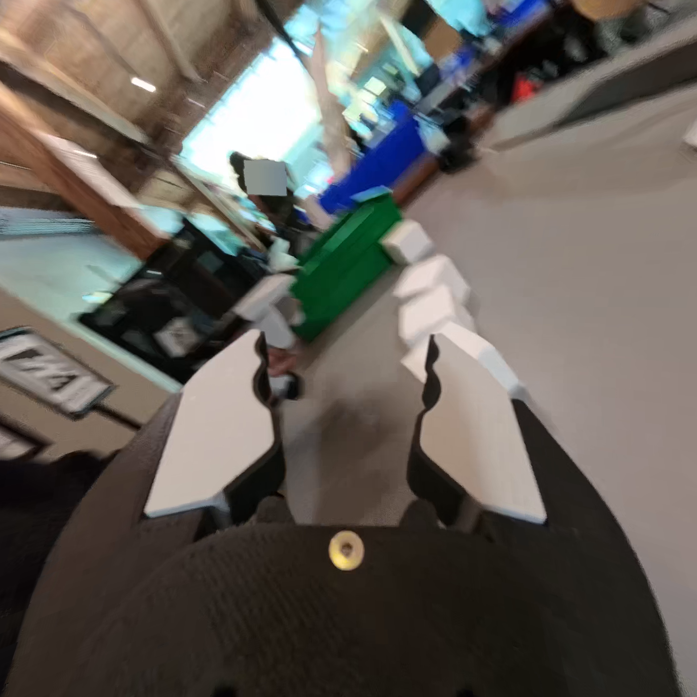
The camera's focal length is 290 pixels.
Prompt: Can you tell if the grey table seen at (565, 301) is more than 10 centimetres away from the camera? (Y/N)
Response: Y

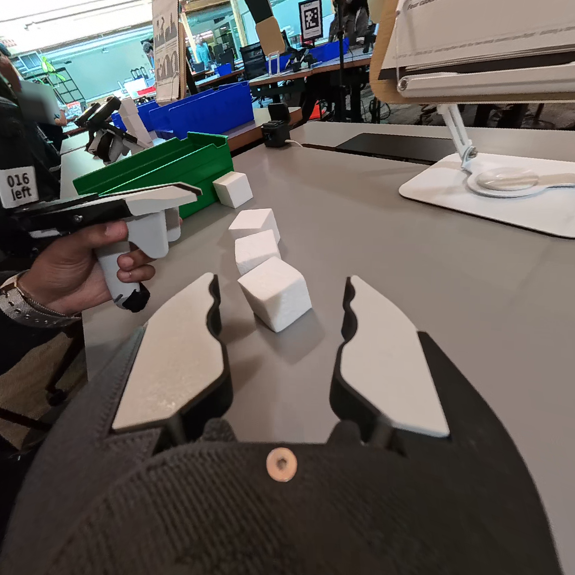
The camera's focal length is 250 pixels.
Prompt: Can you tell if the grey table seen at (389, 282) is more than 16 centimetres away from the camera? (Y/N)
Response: Y

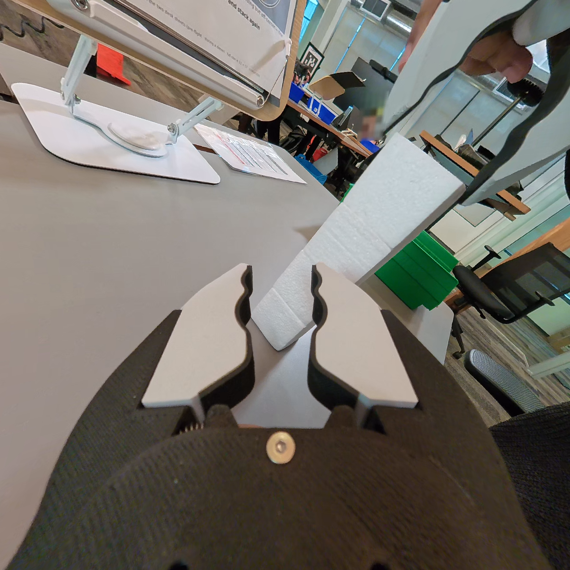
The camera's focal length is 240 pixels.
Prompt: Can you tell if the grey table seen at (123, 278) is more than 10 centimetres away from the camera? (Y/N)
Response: Y

